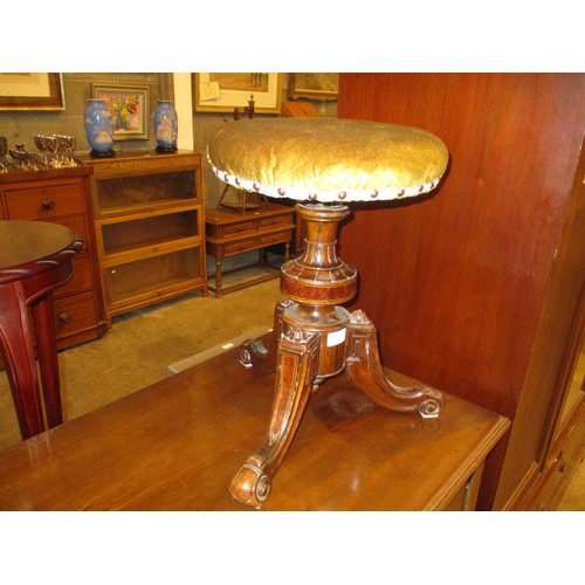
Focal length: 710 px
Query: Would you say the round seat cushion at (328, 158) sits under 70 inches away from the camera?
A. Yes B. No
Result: A.
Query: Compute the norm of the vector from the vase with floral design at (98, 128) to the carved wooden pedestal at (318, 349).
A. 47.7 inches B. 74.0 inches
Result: B.
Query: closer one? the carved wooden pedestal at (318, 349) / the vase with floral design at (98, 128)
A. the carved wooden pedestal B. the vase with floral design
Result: A.
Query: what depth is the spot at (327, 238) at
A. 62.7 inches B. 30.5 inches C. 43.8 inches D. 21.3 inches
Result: C.
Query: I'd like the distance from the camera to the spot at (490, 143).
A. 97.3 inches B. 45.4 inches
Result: B.
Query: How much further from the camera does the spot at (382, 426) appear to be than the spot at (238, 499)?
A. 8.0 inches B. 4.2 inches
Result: A.
